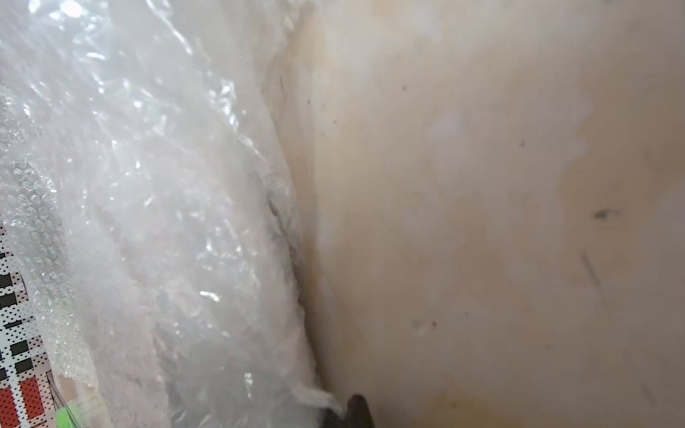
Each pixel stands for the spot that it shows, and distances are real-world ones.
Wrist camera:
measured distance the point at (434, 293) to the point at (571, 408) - 29 millimeters
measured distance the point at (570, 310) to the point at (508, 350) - 13 millimeters
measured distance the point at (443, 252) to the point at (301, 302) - 47 millimeters
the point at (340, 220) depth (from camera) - 90 millimeters
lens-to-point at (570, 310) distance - 61 millimeters
